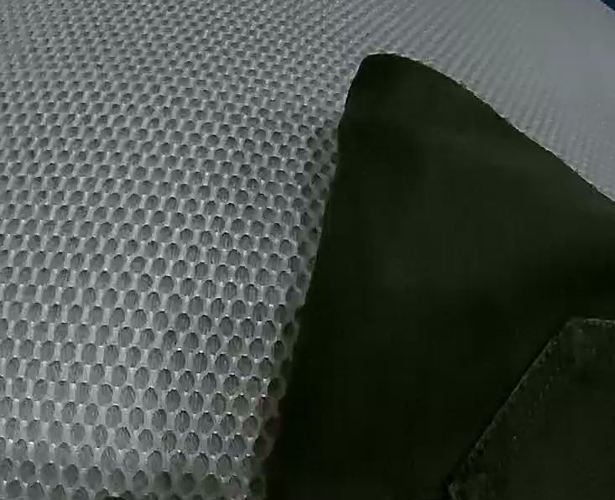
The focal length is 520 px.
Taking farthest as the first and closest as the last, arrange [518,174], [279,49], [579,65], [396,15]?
[579,65], [396,15], [279,49], [518,174]

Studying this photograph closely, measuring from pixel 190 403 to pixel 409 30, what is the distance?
179 mm

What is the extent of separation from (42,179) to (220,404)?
3.33 inches

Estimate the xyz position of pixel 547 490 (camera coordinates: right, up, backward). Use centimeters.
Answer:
(6.3, -5.7, -11.1)

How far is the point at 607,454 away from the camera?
11.8 cm

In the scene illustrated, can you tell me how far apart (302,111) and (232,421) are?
107 millimetres

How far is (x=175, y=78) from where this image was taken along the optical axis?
167 mm

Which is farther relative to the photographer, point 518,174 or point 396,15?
point 396,15

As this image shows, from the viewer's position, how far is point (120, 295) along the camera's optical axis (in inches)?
4.98

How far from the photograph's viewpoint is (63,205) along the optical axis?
0.14 meters

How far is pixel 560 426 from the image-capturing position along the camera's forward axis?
119 mm

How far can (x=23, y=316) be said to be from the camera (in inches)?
4.61

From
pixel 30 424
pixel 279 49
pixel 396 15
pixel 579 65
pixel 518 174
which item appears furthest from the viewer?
pixel 579 65

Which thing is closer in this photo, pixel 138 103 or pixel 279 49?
pixel 138 103

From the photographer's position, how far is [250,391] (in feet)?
0.41

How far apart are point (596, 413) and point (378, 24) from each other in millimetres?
170

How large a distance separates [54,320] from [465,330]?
105 mm

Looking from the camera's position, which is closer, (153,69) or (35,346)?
(35,346)

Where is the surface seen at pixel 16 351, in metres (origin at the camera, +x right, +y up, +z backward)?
(-0.073, -0.022, -0.113)

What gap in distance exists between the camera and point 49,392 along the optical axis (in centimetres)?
11.1

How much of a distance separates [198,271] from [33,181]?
58 mm

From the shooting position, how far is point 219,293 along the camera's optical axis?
13.4cm

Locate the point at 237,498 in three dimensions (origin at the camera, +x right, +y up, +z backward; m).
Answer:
(-0.016, -0.058, -0.111)
